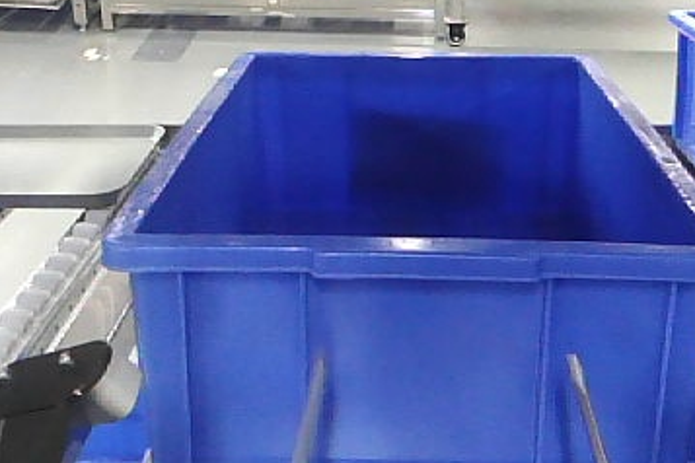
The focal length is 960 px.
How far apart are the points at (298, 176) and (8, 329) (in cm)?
31.8
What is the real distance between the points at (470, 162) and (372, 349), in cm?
45.0
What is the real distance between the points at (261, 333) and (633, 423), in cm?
22.3
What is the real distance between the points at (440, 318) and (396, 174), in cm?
45.3
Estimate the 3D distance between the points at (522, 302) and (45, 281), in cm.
52.0
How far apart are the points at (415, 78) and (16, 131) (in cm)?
58.5
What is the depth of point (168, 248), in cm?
51.3
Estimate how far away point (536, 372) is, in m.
0.548
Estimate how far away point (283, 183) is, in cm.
98.9
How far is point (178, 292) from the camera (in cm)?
53.2
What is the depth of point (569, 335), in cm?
54.1
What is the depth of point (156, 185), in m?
0.599
